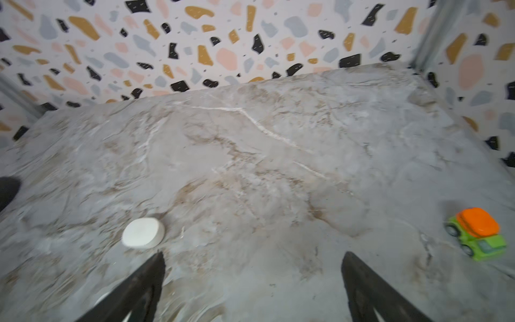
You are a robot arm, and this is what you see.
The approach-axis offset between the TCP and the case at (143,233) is 0.14 metres.
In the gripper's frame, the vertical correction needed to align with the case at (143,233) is 0.13 metres down.
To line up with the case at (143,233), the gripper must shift left.
